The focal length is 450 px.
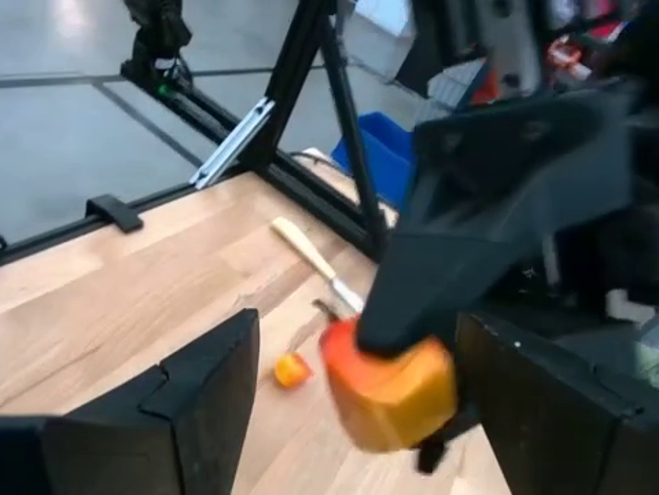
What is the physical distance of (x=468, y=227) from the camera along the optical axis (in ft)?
0.368

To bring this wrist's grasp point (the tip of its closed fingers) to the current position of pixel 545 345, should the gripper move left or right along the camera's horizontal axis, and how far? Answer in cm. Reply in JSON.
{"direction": "right", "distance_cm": 3.3}

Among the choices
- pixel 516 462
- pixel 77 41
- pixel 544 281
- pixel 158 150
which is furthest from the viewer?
pixel 77 41

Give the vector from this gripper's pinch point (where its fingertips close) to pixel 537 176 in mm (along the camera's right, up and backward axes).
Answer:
(45, 37, -3)

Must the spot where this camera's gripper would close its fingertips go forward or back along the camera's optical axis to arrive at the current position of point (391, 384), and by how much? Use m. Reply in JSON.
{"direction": "back", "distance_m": 0.020}

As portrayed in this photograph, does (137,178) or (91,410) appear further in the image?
(137,178)

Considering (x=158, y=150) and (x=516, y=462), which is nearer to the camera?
(x=516, y=462)

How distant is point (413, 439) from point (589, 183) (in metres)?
0.075

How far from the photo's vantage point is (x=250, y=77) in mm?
3289

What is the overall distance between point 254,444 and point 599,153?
32.3 centimetres

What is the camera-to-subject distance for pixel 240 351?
0.280ft

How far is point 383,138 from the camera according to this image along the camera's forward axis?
2.462 meters

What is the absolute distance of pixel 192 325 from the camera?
405 mm

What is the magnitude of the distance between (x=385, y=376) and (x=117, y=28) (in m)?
3.518

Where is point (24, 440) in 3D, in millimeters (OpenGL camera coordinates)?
(-24, -15, -34)

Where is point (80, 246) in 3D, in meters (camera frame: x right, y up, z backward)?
(-0.240, 0.001, -0.415)

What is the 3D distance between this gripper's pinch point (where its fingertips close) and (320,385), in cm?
32.9

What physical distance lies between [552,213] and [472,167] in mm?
27

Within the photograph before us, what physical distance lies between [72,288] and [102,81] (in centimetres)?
237.7

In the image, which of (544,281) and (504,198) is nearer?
(504,198)

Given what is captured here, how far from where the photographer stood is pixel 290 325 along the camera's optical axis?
0.458 m

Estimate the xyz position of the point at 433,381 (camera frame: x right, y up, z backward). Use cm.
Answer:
(2.1, -2.8, -9.2)

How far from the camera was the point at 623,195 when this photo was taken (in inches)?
4.43

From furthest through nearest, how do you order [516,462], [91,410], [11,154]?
[11,154] > [516,462] > [91,410]

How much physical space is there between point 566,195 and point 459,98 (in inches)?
100.07

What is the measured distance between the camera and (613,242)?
0.444 feet

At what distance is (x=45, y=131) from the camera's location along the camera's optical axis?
72.08 inches
